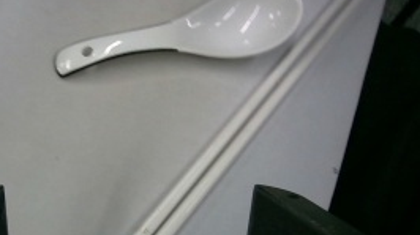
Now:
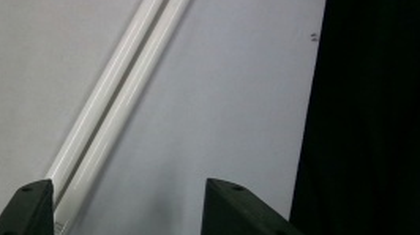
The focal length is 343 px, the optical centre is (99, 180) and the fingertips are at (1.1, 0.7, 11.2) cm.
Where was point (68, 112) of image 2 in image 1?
[164, 182]
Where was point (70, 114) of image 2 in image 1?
[165, 183]
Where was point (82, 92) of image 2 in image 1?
[177, 171]
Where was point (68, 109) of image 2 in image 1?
[166, 180]
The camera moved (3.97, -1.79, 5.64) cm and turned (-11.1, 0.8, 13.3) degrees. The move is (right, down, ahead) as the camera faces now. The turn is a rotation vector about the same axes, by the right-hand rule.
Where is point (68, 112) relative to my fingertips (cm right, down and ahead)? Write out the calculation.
Same point in image 1: (164, 182)
Lens distortion: small
Without the rotation = (164, 182) rotated by (11.1, -0.8, -13.3) degrees = (151, 101)
Parallax in x = 151 - 68 = 83 px
Pixels from centre = 151 - 99 = 52 px
Depth = (focal length * move right - pixels from centre * move ahead) / parallax = (343 * 3.97 - 52 * 5.64) / 83 = (1361.71 - 293.28) / 83 = 1068.43 / 83 = 12.9 cm
Right of the camera = (x - centre x) * depth / focal length = (68 - 99) * 12.9 / 343 = -1.2 cm
Down from the camera = (y - centre y) * depth / focal length = (112 - 180) * 12.9 / 343 = -2.6 cm
From the fingertips = (right, down, depth) - fingertips = (-1.2, -2.6, 12.9) - (1.1, 0.7, 11.2) = (-2.3, -3.3, 1.7) cm
Would the fingertips close on that exact spot? no
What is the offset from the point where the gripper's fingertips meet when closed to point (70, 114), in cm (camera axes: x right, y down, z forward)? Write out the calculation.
Same point in image 1: (165, 183)
Lens distortion: small
Without the rotation = (165, 183) rotated by (11.1, -0.8, -13.3) degrees = (153, 101)
Parallax in x = 153 - 70 = 83 px
Pixels from centre = 153 - 99 = 54 px
Depth = (focal length * move right - pixels from centre * move ahead) / parallax = (343 * 3.97 - 54 * 5.64) / 83 = (1361.71 - 304.56) / 83 = 1057.15 / 83 = 12.7 cm
Right of the camera = (x - centre x) * depth / focal length = (70 - 99) * 12.7 / 343 = -1.1 cm
Down from the camera = (y - centre y) * depth / focal length = (114 - 180) * 12.7 / 343 = -2.4 cm
From the fingertips = (right, down, depth) - fingertips = (-1.1, -2.4, 12.7) - (1.1, 0.7, 11.2) = (-2.2, -3.1, 1.5) cm
Would the fingertips close on that exact spot? no
